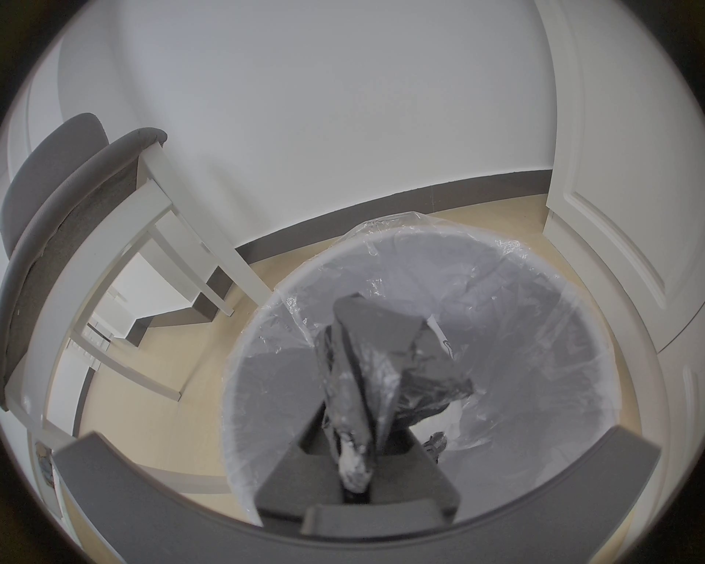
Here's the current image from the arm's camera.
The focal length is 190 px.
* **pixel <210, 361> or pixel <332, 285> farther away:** pixel <210, 361>
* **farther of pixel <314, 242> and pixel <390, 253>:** pixel <314, 242>
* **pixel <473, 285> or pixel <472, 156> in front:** pixel <473, 285>
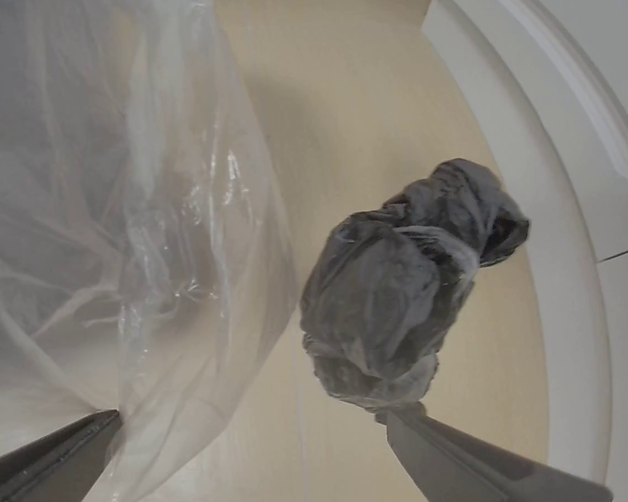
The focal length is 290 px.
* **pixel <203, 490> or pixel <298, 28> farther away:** pixel <298, 28>
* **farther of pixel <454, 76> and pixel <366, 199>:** pixel <454, 76>
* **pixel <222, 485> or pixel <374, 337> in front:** pixel <374, 337>
